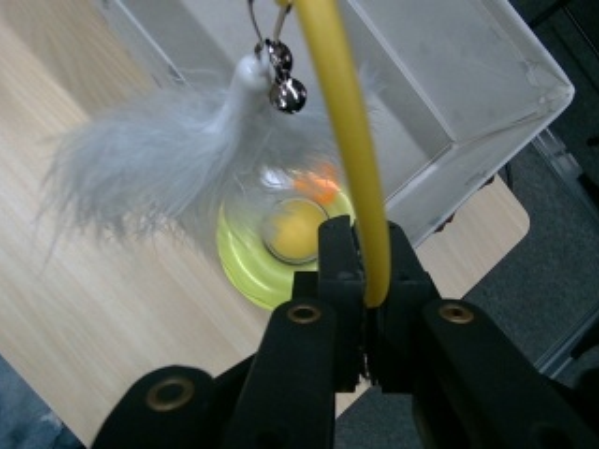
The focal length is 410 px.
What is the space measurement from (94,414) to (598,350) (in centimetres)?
140.5

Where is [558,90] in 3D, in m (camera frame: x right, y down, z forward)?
(0.234, -0.121, 0.353)

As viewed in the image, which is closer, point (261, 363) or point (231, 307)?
point (261, 363)

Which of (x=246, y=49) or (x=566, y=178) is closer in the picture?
(x=246, y=49)

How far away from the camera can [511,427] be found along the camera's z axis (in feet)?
0.154

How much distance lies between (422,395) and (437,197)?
337 millimetres

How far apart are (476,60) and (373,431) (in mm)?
1043

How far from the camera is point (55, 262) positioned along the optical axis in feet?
1.532

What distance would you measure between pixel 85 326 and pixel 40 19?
354 millimetres

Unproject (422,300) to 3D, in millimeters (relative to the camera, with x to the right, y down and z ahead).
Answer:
(24, 15, 79)

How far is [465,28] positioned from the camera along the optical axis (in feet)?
1.336

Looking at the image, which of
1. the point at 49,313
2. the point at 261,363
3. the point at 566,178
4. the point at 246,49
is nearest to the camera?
the point at 261,363

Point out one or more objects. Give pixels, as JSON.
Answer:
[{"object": "little silver bell", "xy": [287, 88]}, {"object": "thin yellow wand", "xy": [349, 141]}, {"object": "white feather", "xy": [154, 163]}]

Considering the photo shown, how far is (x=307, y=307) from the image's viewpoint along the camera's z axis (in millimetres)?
76

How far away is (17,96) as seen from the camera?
47.2 cm

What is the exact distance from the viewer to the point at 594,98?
1.267 meters

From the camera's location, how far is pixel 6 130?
1.537ft

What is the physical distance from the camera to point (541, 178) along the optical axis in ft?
4.008
